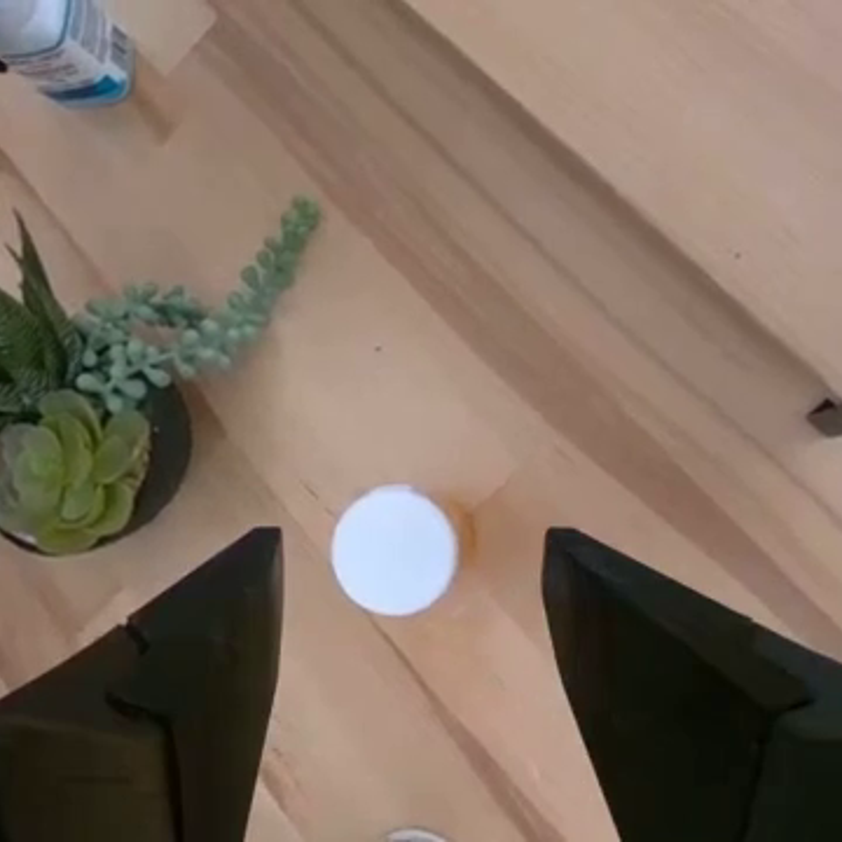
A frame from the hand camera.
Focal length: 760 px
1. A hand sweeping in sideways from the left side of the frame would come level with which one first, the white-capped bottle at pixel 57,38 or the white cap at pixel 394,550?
The white-capped bottle.
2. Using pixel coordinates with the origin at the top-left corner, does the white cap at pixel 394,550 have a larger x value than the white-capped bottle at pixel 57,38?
Yes.
